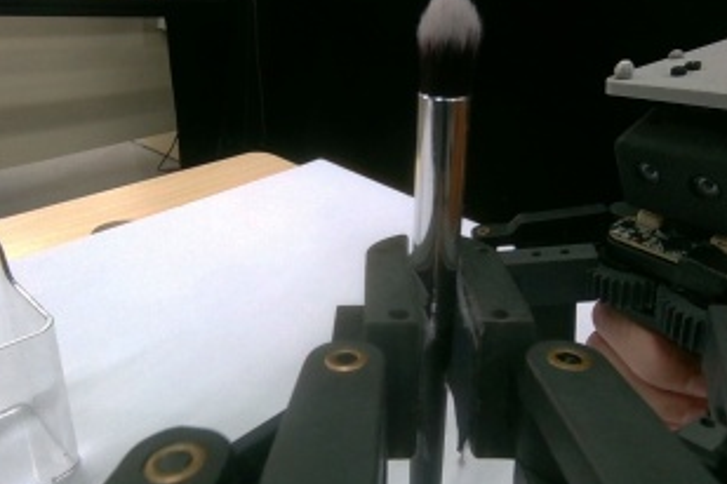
The longest visible dimension of the silver ferrule located at (x=443, y=111) is three centimetres.
Seen from the camera, the makeup brush located at (x=450, y=29) lies at a depth of seven centimetres.
By my estimate, the silver ferrule located at (x=443, y=111) is eight centimetres from the camera.
